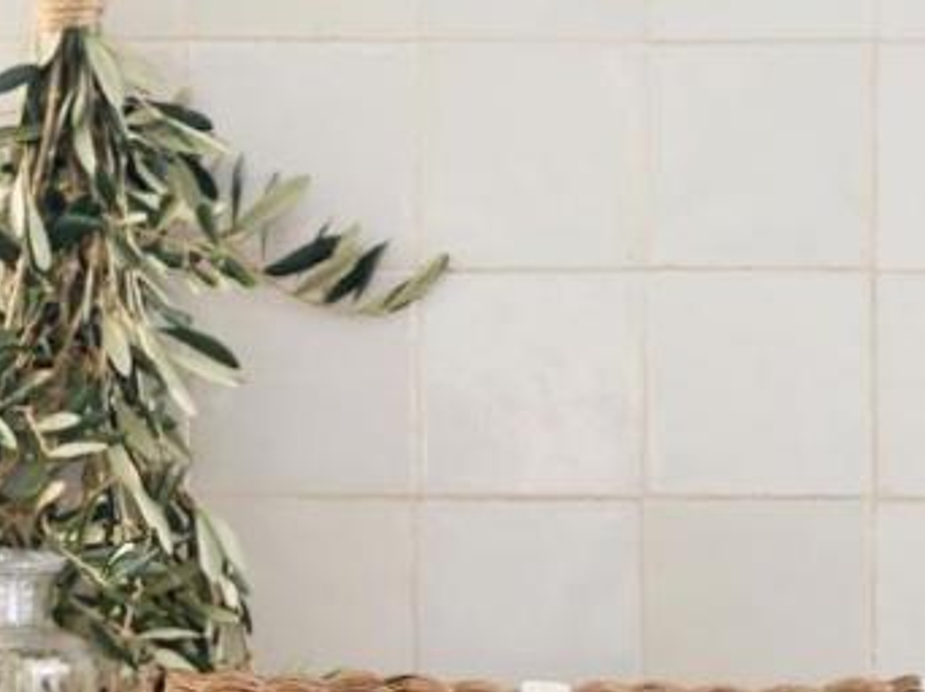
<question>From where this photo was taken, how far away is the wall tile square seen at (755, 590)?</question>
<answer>about 7.4 ft</answer>
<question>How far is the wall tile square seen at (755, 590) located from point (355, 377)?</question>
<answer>about 0.9 ft</answer>
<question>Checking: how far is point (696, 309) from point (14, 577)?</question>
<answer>about 1.4 ft</answer>
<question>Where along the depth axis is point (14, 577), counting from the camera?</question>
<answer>about 6.9 ft</answer>
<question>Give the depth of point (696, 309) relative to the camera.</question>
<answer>about 7.4 ft</answer>
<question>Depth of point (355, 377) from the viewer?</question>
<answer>about 7.4 ft</answer>
